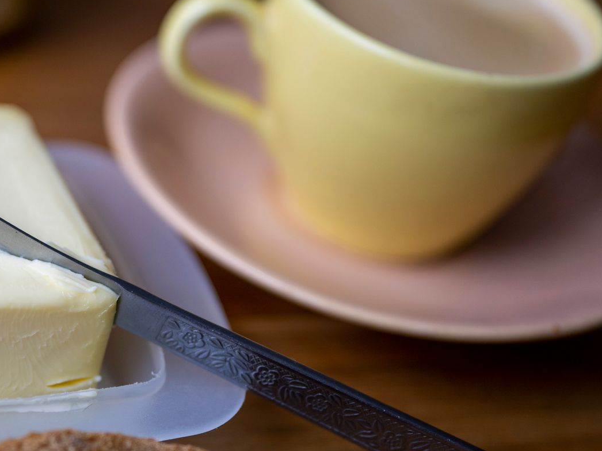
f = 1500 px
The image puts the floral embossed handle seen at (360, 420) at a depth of 314 mm.
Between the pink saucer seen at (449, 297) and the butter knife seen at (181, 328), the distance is 98 mm.
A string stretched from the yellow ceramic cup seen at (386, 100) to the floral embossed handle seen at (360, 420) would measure 83 mm.
